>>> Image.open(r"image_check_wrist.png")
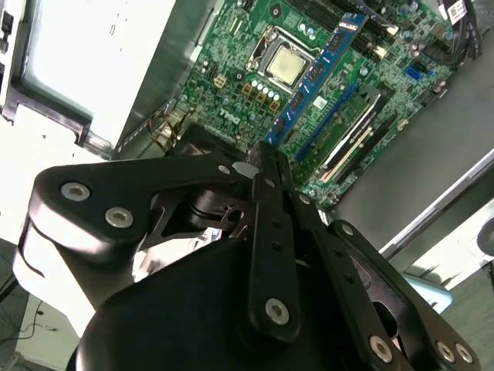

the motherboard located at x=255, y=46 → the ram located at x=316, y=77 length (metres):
0.177
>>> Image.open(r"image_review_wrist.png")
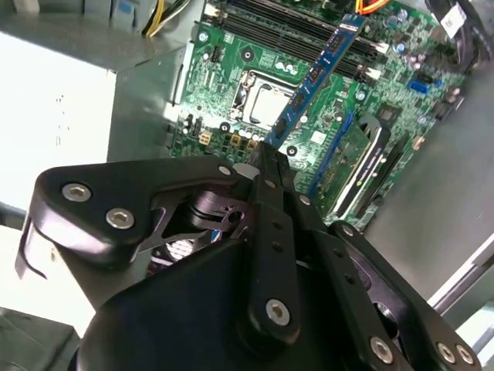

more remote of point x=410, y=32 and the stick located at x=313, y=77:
point x=410, y=32
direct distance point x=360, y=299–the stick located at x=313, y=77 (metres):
0.136
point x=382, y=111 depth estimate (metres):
0.297
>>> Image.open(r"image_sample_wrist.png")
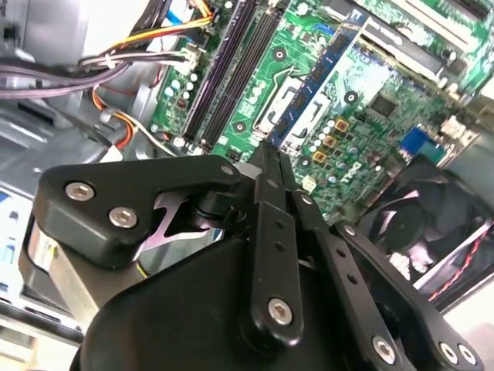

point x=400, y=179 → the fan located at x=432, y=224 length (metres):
0.057
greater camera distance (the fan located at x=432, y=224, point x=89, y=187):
fan located at x=432, y=224
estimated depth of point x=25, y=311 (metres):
0.222
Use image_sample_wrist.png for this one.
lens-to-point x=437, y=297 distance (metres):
0.185
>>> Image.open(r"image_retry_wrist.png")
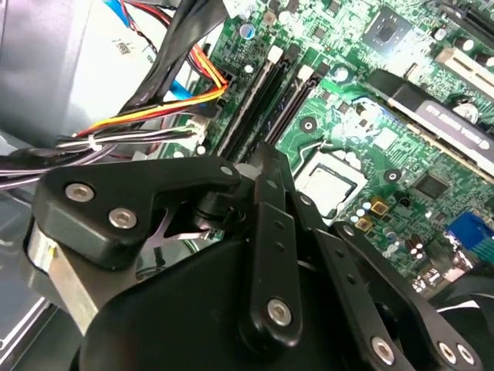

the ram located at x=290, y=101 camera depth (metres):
0.201
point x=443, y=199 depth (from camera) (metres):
0.232
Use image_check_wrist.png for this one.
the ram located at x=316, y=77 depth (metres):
0.176
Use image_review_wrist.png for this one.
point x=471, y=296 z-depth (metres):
0.196
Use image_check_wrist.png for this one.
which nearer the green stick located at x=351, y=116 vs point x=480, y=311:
green stick located at x=351, y=116
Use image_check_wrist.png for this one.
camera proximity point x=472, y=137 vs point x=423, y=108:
point x=472, y=137
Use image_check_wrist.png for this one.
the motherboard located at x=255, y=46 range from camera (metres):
0.328
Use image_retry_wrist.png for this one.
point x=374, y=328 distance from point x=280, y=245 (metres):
0.031
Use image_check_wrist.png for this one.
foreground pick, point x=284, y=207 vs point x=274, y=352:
point x=274, y=352
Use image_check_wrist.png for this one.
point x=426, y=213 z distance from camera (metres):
0.239
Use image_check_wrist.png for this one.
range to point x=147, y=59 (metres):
0.208
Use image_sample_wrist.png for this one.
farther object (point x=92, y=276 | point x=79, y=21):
point x=79, y=21
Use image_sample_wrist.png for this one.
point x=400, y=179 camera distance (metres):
0.253
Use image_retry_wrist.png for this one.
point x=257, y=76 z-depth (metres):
0.190
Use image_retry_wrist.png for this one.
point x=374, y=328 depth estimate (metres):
0.072
